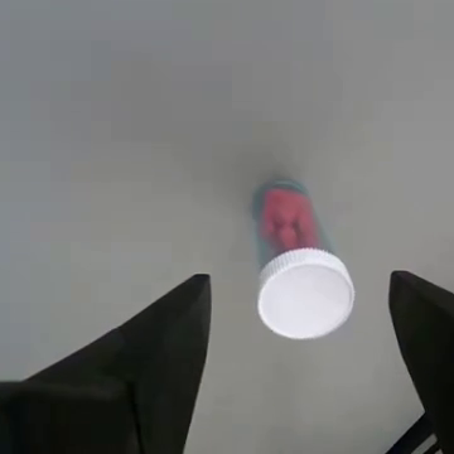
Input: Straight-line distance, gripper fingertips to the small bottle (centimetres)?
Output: Approximately 0.4cm
